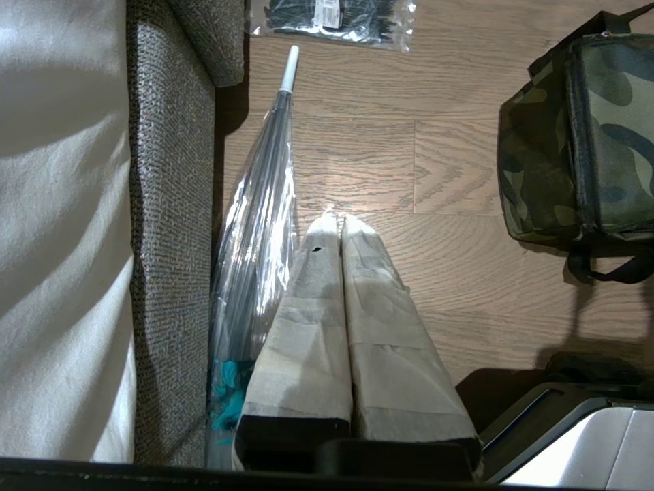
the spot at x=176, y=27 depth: 34.3cm.
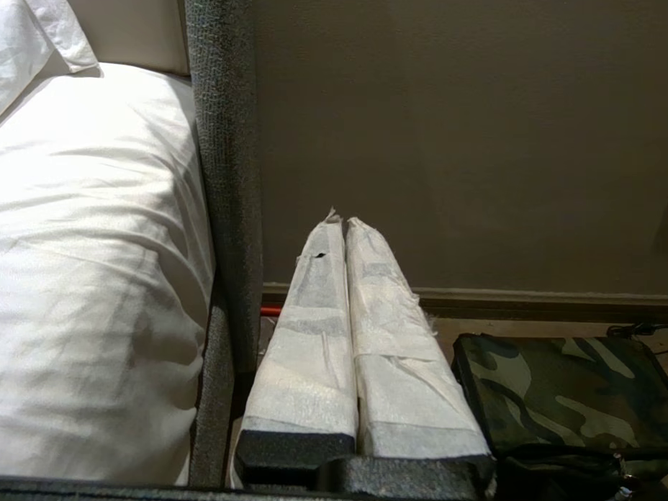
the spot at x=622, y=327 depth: 107.9cm.
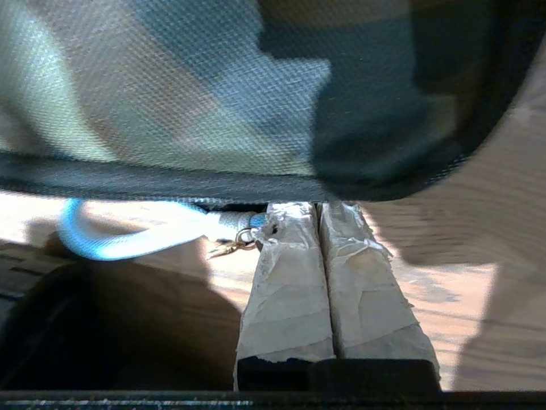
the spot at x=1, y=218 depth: 33.7cm.
